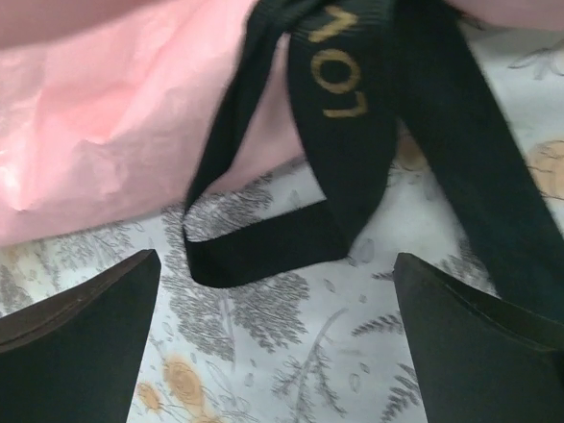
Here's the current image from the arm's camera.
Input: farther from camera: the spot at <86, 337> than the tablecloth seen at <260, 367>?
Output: no
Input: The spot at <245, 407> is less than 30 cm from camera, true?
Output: yes
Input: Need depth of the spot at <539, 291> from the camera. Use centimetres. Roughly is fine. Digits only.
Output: 13
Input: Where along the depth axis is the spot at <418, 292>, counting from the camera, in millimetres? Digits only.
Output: 125
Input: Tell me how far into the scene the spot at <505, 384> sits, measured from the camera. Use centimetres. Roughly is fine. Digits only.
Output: 8
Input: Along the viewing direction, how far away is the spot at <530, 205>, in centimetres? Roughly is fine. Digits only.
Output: 13
